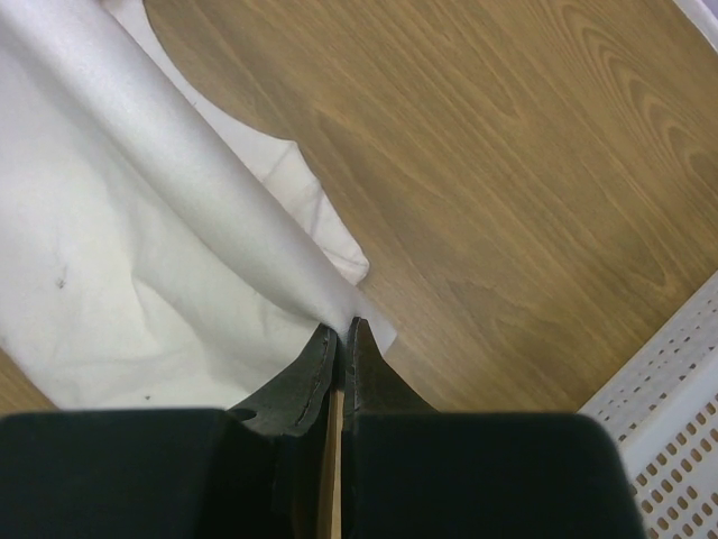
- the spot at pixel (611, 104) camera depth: 293 millimetres
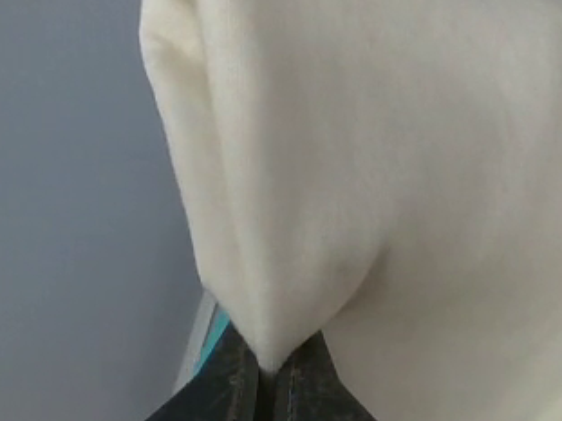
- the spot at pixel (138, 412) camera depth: 394 millimetres
